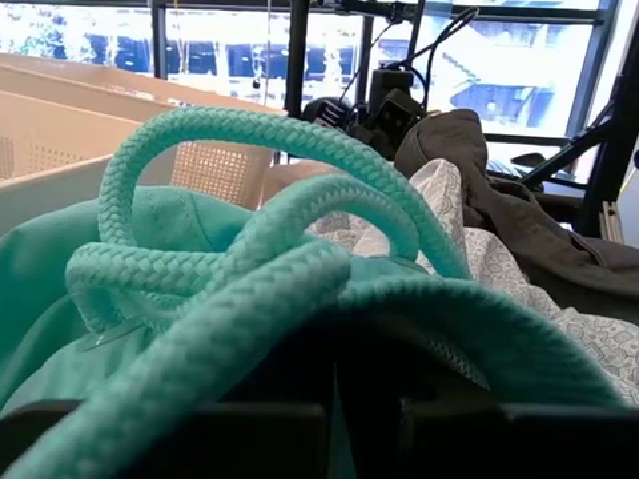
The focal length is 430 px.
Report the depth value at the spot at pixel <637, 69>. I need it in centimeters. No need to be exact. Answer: 52 cm
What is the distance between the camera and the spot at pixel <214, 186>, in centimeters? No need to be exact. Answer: 36 cm
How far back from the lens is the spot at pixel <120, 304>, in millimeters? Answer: 93 mm
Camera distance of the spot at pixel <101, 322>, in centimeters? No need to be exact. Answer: 9 cm
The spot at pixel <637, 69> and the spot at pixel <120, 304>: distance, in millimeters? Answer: 620 mm
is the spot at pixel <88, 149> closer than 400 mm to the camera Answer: yes
